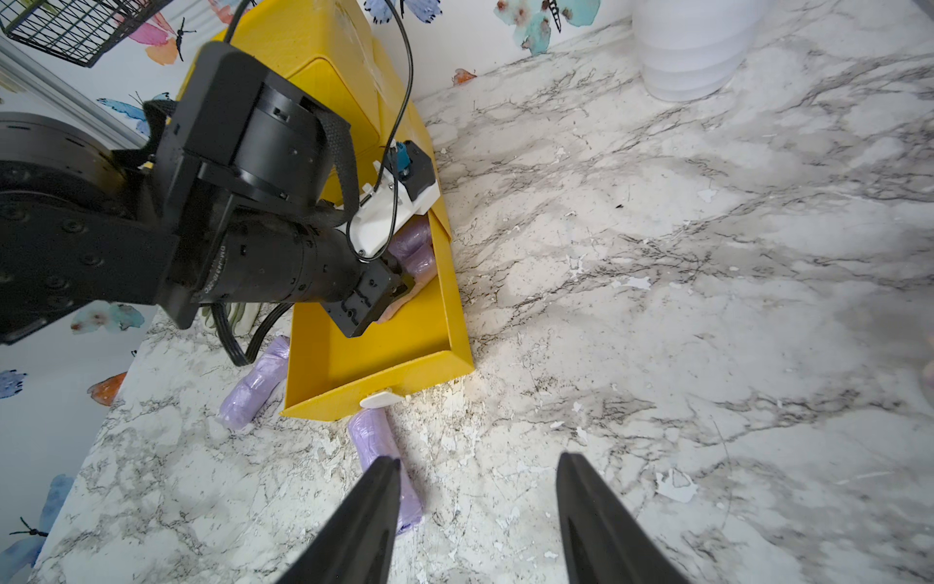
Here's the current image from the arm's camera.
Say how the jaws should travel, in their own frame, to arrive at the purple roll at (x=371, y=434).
It's 9.4 cm to the left, 16.4 cm down and 15.6 cm forward.
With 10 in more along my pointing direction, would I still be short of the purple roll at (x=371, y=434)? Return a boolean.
false
